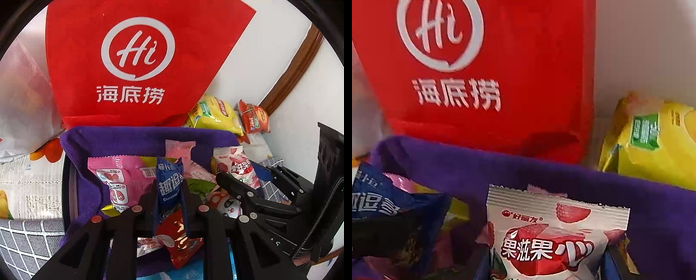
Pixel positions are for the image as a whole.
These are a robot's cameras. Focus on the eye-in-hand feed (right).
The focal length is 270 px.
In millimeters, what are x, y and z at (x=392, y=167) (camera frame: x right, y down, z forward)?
(-142, 25, 262)

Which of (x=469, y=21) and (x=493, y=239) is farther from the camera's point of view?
(x=469, y=21)

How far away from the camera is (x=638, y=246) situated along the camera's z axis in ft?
0.603

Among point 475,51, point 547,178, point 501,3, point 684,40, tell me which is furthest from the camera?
point 684,40

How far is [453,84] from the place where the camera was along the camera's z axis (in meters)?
0.223

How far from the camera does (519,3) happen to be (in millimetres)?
158

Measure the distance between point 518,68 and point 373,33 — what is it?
5.84 inches

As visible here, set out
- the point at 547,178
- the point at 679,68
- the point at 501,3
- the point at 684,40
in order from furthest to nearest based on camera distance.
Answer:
the point at 679,68 → the point at 684,40 → the point at 547,178 → the point at 501,3

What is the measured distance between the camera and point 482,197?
0.791 feet

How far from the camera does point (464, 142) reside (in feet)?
0.865

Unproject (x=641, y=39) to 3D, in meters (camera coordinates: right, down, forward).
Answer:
(0.128, -0.119, 0.266)

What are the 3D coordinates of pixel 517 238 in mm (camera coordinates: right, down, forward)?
(-3, 39, 103)

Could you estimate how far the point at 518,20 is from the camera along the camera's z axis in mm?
167

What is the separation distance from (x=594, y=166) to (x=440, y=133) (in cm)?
16.0

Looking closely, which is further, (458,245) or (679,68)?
(679,68)

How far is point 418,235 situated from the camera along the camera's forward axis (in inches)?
5.37

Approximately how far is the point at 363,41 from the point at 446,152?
0.477ft

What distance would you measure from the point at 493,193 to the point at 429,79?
15.0cm

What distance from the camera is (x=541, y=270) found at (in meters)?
0.088

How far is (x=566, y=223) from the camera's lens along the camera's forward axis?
0.109m

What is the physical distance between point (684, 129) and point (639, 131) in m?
0.050

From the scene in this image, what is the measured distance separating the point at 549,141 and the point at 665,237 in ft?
0.415

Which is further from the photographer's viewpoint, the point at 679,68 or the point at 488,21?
the point at 679,68
